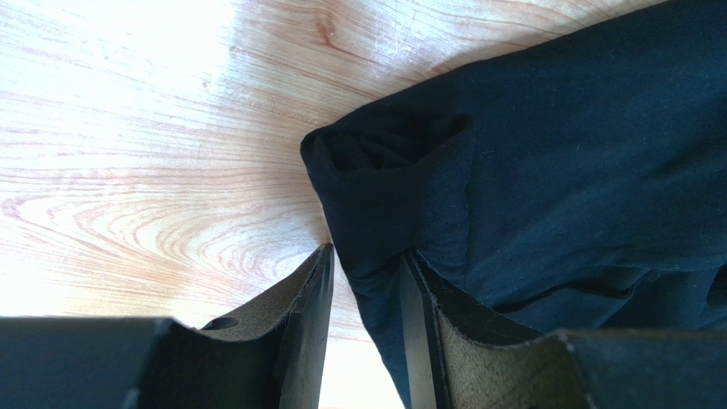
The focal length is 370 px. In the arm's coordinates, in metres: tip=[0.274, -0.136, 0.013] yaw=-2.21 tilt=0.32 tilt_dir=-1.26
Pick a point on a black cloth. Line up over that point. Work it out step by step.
Black cloth: at (534, 168)
Spot straight below the gripper: (366, 254)
Error right in the image ≈ 0.065 m
Error up in the image ≈ 0.033 m
Image right, in the arm's axes = (cos(yaw), sin(yaw)) = (cos(-2.21), sin(-2.21)) = (-0.597, -0.803)
Image up, in the arm's axes = (-sin(yaw), cos(yaw)) = (0.803, -0.597)
Move = error right · image right + error up · image up = 0.065 · (-0.597, -0.803) + 0.033 · (0.803, -0.597) = (-0.012, -0.072) m
Target = tip + move = (0.274, -0.136) + (-0.012, -0.072) = (0.262, -0.208) m
Length of the move = √((-0.012)² + (-0.072)²) = 0.073 m
Already lined up (within 0.02 m)? 0.073 ≥ 0.02, so no
